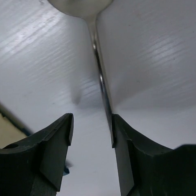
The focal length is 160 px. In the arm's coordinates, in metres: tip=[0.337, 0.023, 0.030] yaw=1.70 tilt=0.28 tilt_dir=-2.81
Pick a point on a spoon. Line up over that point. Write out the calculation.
Spoon: pixel (101, 81)
Going straight down, the gripper lands at: (92, 107)
Gap right in the image ≈ 0.008 m
Gap up in the image ≈ 0.030 m
Image right, in the arm's axes = (cos(yaw), sin(yaw)) = (cos(1.70), sin(1.70)) = (-0.129, 0.992)
Image up, in the arm's axes = (-sin(yaw), cos(yaw)) = (-0.992, -0.129)
Move = gap right * image right + gap up * image up = 0.008 * (-0.129, 0.992) + 0.030 * (-0.992, -0.129) = (-0.031, 0.004) m
Target = tip + move = (0.337, 0.023) + (-0.031, 0.004) = (0.306, 0.027) m
Length of the move = sqrt((-0.031)^2 + 0.004^2) = 0.031 m
Lined up to begin with (within 0.02 m)? 0.031 >= 0.02, so no
